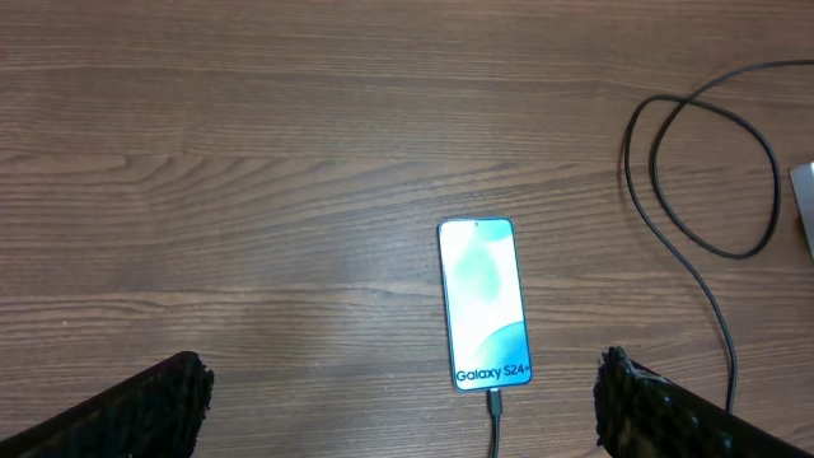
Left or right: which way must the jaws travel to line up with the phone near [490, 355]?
right

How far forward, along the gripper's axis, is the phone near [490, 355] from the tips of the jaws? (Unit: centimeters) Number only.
22.0

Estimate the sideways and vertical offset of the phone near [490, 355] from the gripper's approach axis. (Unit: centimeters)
7.6 right, then 19.9 down

